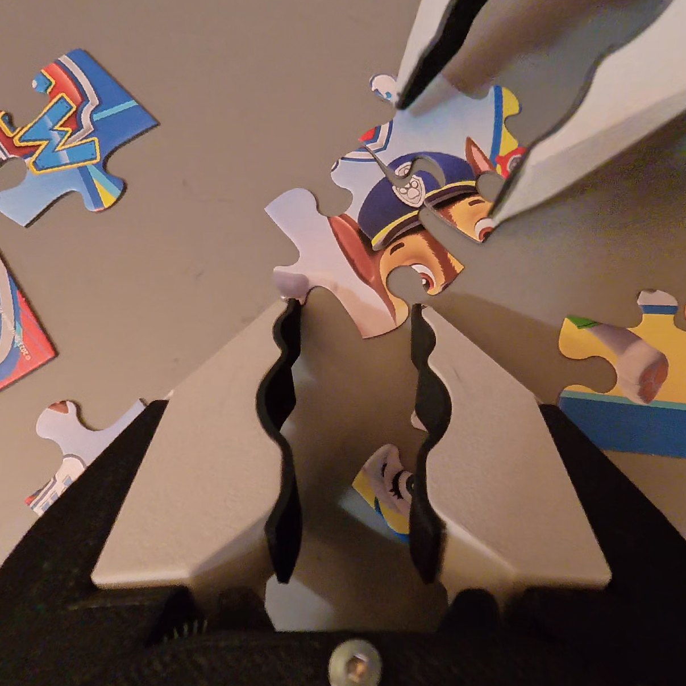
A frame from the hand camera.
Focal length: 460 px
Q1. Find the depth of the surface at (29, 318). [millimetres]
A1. Around 153 millimetres

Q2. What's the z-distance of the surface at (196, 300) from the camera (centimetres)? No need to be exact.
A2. Around 16 centimetres

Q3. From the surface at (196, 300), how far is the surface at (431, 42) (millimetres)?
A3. Around 106 millimetres

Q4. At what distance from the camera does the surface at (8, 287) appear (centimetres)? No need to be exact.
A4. Around 16 centimetres

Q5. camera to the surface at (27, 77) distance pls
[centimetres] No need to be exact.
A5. Around 17 centimetres

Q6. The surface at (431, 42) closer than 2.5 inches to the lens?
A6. No

